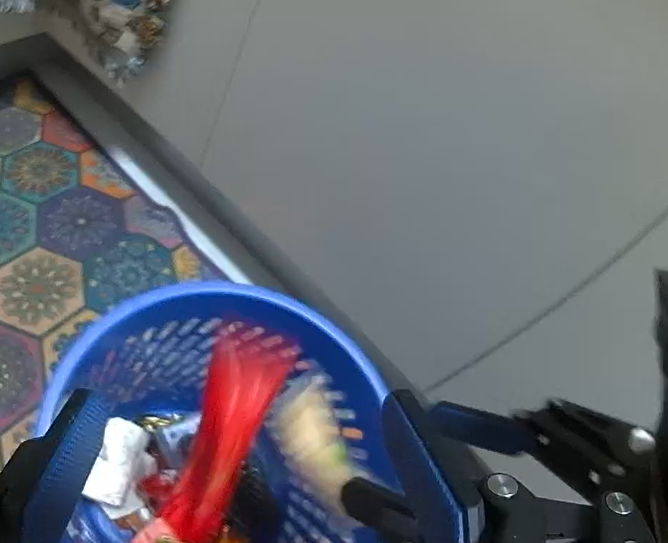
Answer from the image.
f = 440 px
closer to camera: point [191, 252] or the blue plastic basket near [174, 300]?
Answer:
The blue plastic basket near [174, 300] sits closer.
At what distance from the camera does the grey wall near [461, 92] appear? Give it in cm.
Answer:
34.9cm.
What's the range from the camera to point [403, 300]? Give it in cm.
Answer:
About 49.6cm from the camera.
how far away is point [45, 97] from the camera in this shot
Give it in cm.
Answer:
Roughly 65.7cm from the viewpoint.
Find the real distance, not the image one, between point [284, 520] and the grey wall near [461, 92]. Give it in cm.
Answer:
It comes to 43.3cm.
I'm trying to tell which is farther from the camera, point [593, 112] or point [423, 94].
Answer:
Point [423, 94] is further.
what is distance between point [423, 94] and the blue plastic basket near [174, 300]
Give it in cm.
Answer:
Straight line: 27.5cm.
